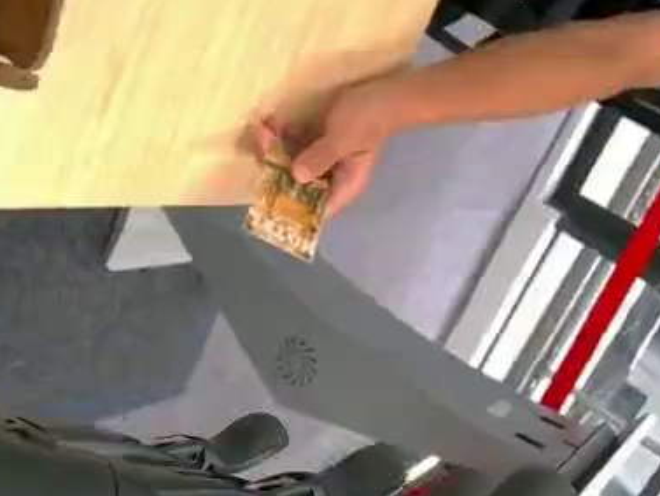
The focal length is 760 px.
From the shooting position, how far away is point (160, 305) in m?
1.843

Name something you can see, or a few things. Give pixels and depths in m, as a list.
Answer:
- card [284, 209]: 0.588 m

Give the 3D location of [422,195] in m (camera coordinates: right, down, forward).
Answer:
(0.310, -0.176, 2.507)

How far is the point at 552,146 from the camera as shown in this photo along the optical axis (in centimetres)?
315.4

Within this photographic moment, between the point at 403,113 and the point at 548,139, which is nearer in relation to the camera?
the point at 403,113

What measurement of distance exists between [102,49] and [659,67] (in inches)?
20.35

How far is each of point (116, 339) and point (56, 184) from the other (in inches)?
55.88

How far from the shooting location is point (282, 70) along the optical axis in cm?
53.9

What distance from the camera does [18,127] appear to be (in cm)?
40.7

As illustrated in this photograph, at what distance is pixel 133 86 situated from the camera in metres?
0.448

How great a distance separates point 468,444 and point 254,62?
0.838 metres

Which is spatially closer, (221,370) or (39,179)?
(39,179)

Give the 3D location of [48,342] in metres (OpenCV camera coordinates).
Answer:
(-0.595, 0.199, 1.633)

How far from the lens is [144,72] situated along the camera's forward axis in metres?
0.448

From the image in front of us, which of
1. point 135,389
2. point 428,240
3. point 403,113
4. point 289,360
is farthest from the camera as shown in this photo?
point 428,240

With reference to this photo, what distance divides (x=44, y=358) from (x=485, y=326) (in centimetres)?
225.3

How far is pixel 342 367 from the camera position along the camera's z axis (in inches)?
51.61

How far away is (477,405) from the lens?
122.2 centimetres
